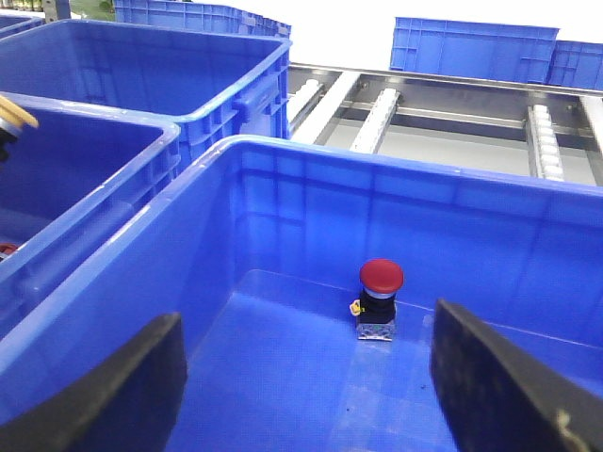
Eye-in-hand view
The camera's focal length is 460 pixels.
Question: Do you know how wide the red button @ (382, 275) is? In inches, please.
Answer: To grasp the red button @ (382, 275), the gripper must open about 1.4 in.

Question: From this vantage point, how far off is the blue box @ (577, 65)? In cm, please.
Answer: The distance between the lens and the blue box @ (577, 65) is 124.1 cm.

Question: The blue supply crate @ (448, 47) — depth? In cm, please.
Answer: The z-distance from the camera to the blue supply crate @ (448, 47) is 112.1 cm.

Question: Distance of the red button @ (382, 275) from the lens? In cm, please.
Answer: The red button @ (382, 275) has a depth from the camera of 39.0 cm.

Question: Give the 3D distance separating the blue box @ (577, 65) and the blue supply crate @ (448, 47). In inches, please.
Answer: The actual distance between the blue box @ (577, 65) and the blue supply crate @ (448, 47) is close to 15.6 in.

